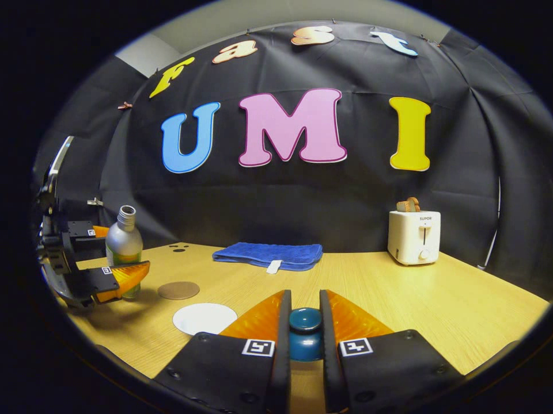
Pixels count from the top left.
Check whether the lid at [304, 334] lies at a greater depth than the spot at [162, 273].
No
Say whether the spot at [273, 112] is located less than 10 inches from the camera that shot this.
No
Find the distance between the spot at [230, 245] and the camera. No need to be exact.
Approx. 30 inches
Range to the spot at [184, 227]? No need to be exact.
Approx. 32 inches
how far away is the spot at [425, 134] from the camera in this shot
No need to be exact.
Approx. 17 inches
